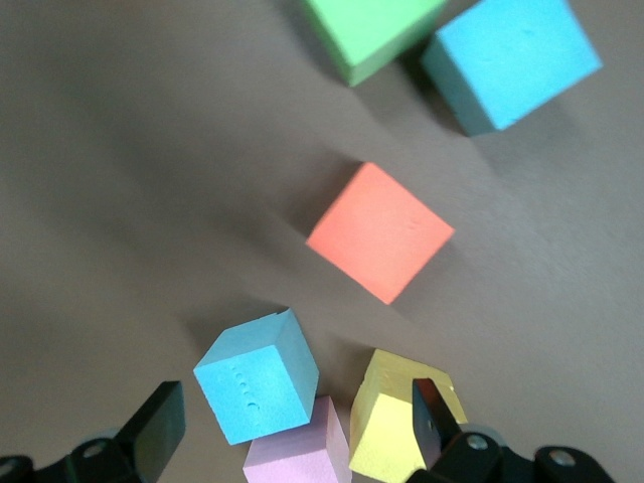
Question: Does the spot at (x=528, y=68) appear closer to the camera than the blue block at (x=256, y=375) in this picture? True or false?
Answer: True

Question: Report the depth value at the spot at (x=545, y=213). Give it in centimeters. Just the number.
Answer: 26.7

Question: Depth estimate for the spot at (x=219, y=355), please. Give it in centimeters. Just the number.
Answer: 25.0

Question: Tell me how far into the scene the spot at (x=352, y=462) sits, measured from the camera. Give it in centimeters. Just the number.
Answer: 24.5

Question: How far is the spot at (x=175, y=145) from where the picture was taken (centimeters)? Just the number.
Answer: 27.8

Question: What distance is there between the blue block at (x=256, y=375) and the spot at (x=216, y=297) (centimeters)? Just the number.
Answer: 8.1

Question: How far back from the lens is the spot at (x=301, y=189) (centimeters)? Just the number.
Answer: 27.8

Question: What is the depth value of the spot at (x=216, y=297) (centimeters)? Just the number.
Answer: 29.9

